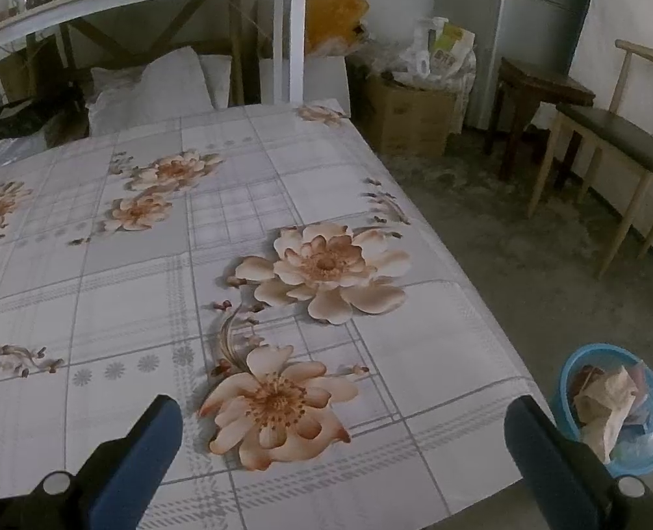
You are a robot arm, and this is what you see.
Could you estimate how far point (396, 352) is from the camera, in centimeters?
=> 25.7 centimeters
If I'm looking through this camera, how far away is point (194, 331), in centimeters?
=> 26.0 centimeters
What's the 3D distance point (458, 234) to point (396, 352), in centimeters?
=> 98.1 centimeters
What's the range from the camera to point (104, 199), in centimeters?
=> 39.3 centimeters
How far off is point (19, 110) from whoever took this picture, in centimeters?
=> 84.1 centimeters
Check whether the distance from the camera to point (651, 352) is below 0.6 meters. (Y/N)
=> N
